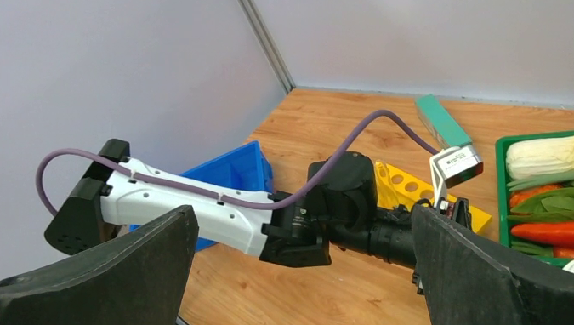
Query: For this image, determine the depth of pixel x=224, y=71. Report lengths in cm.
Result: It's roughly 106.0 centimeters from the lens.
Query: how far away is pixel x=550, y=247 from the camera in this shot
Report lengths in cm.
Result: It's 47.7 centimeters away.
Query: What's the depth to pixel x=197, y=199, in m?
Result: Approximately 0.402 meters.
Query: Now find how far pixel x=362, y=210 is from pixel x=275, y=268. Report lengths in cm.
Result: About 39.0 centimeters.
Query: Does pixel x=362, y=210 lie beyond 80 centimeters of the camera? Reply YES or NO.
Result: NO
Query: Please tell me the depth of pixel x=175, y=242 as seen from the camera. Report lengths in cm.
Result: 12.8 centimeters, roughly.
